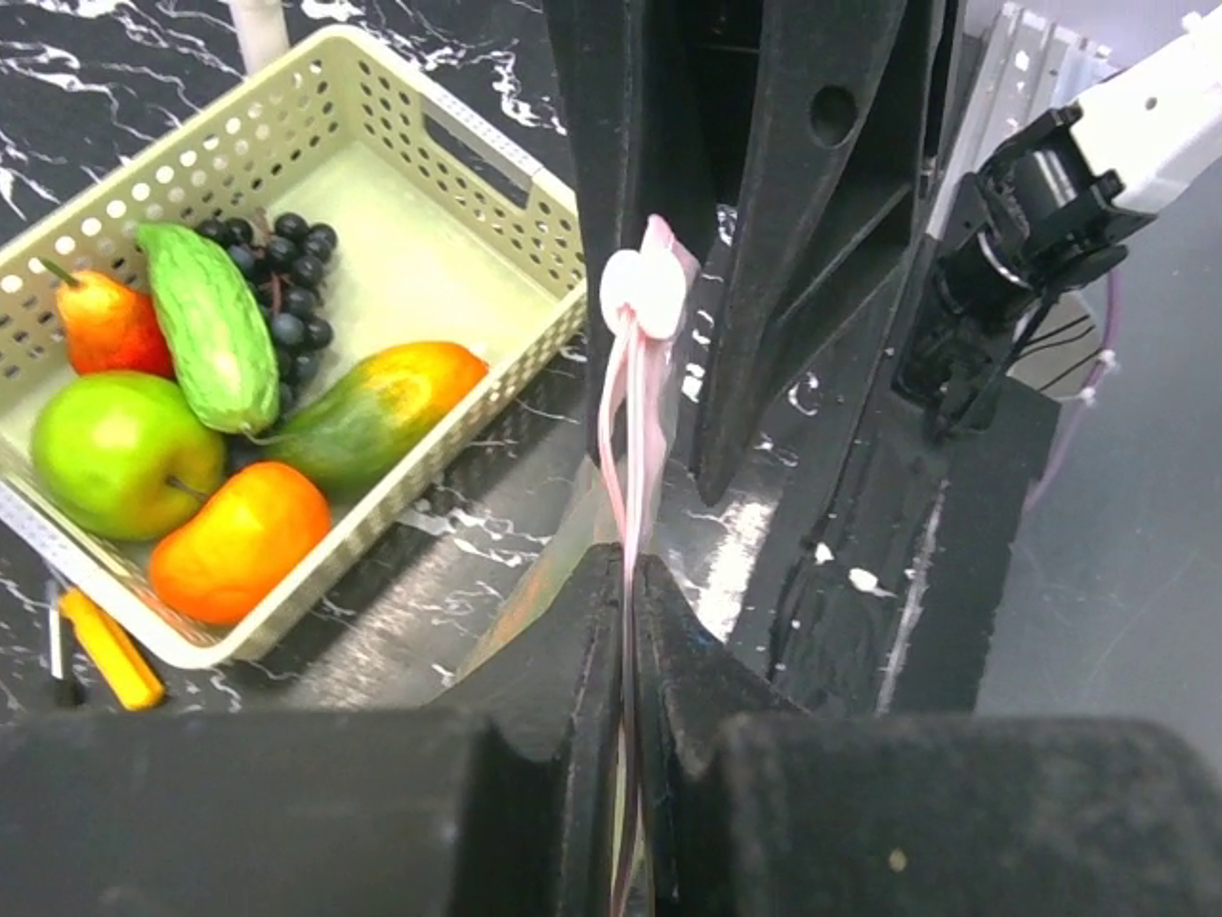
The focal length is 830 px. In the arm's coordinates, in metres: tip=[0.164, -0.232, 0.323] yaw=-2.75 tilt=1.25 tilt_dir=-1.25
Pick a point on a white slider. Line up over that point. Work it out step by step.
White slider: pixel (642, 289)
Spot straight below the gripper: (511, 706)
Error right in the image ≈ 0.000 m
Error up in the image ≈ 0.050 m
Image right, in the arm's axes = (cos(yaw), sin(yaw)) = (cos(-2.75), sin(-2.75)) = (-0.924, -0.382)
Image up, in the arm's axes = (-sin(yaw), cos(yaw)) = (0.382, -0.924)
Move = error right * image right + error up * image up = 0.000 * (-0.924, -0.382) + 0.050 * (0.382, -0.924) = (0.019, -0.046) m
New position = tip + move = (0.164, -0.232) + (0.019, -0.046) = (0.183, -0.278) m
Distance to move = sqrt(0.019^2 + (-0.046)^2) = 0.050 m
Already lined up (within 0.02 m)? 0.050 >= 0.02, so no
